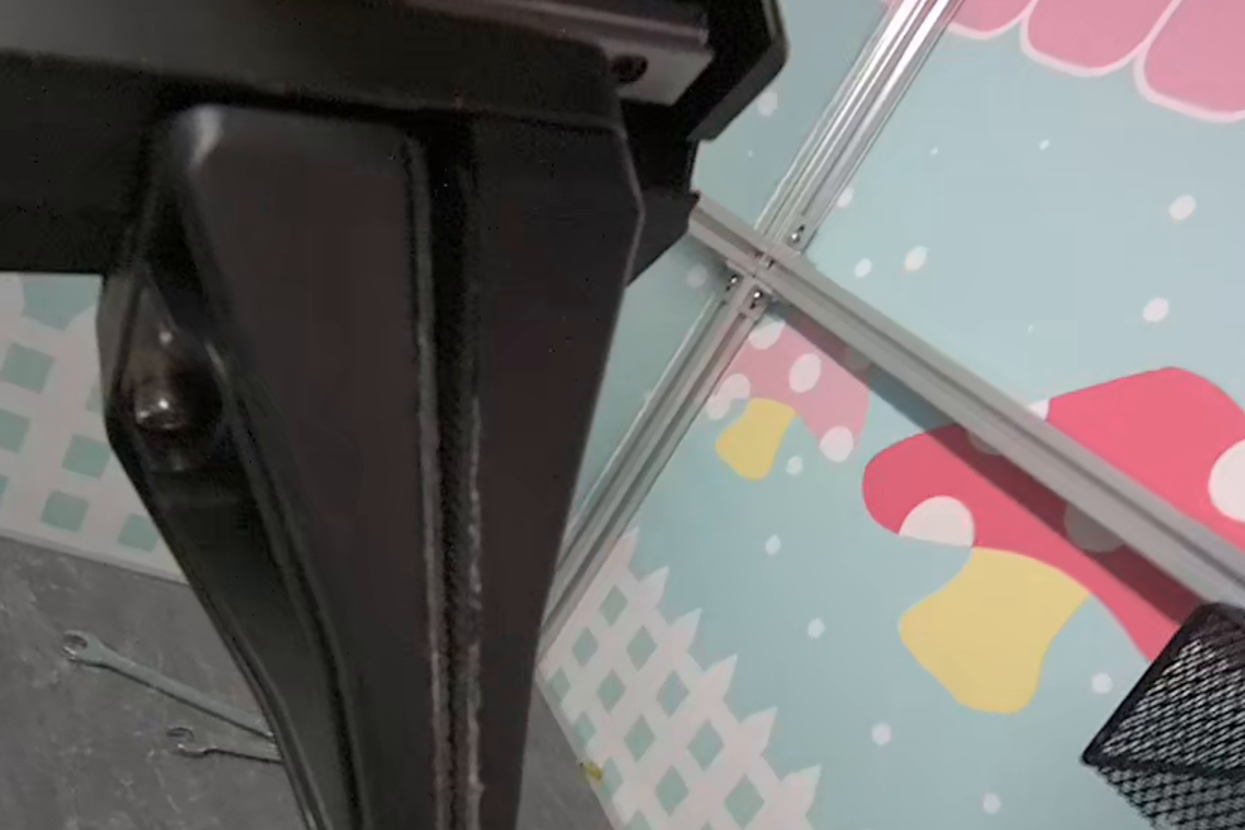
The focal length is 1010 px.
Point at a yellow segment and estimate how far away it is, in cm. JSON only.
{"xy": [984, 626], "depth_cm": 67.4}
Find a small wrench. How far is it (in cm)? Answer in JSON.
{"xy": [90, 651], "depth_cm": 65.9}
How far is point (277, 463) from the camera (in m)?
0.090
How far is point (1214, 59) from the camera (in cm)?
64.7
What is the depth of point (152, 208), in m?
0.090
